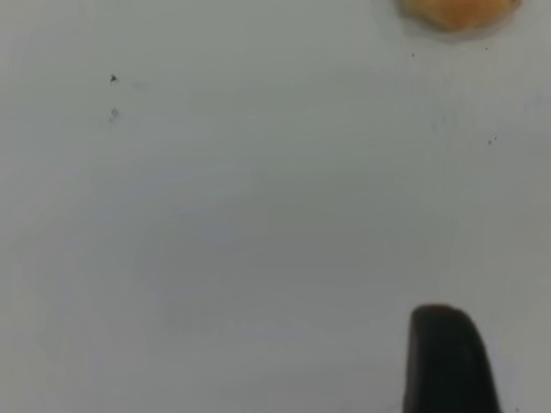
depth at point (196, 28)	512 mm
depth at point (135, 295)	447 mm
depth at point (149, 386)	429 mm
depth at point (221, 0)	519 mm
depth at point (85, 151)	483 mm
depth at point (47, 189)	474 mm
